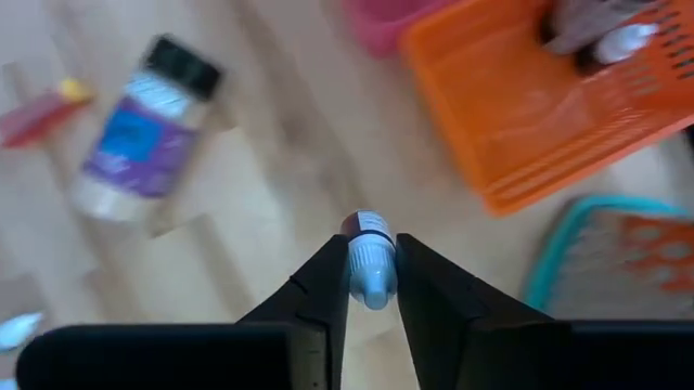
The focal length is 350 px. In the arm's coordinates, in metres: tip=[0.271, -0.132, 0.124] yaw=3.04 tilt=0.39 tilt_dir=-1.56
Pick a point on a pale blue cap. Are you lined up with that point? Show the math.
Pale blue cap: at (370, 260)
Spot straight below the gripper: (377, 253)
Offset right in the image ≈ -0.003 m
Offset up in the image ≈ 0.000 m
Image right, in the arm's axes = (cos(yaw), sin(yaw)) = (cos(3.04), sin(3.04)) = (-0.995, 0.101)
Image up, in the arm's axes = (-sin(yaw), cos(yaw)) = (-0.101, -0.995)
Move = offset right × image right + offset up × image up = -0.003 × (-0.995, 0.101) + 0.000 × (-0.101, -0.995) = (0.003, 0.000) m
Goal = tip + move = (0.271, -0.132) + (0.003, 0.000) = (0.274, -0.132) m
Length of the move = √(0.003² + 0.000²) = 0.003 m
Lined up (within 0.02 m)? 0.003 < 0.02, so yes
